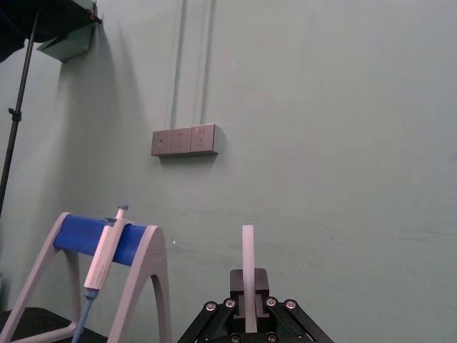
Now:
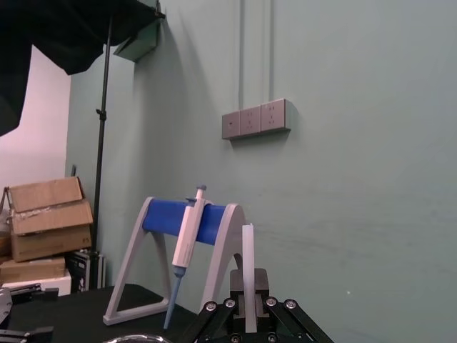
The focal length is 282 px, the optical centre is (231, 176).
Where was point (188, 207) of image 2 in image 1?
[106, 227]
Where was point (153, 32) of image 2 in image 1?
[86, 35]
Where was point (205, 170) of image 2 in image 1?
[131, 185]
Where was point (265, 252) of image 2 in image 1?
[185, 271]
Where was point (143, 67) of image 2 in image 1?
[72, 69]
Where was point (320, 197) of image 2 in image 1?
[241, 219]
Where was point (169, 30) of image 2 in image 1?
[105, 36]
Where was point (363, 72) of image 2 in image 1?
[284, 110]
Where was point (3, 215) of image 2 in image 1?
out of view
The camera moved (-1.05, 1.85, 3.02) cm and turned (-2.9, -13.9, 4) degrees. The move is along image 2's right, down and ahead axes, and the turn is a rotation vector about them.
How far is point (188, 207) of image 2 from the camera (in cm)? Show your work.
Match in image 1: (106, 227)
Lens distortion: small
Corrected for the turn = (106, 227) rotated by (2.9, 13.9, -4) degrees = (185, 215)
Shift in y = 215 - 207 = 8 px, too small to triangulate
Depth by eye ≈ 49.6 cm
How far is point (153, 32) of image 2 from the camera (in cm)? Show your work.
Match in image 1: (86, 35)
Lens distortion: small
Corrected for the turn = (86, 35) rotated by (2.9, 13.9, -4) degrees = (153, 38)
Shift in y = 38 - 32 = 6 px, too small to triangulate
Depth by eye ≈ 145.4 cm
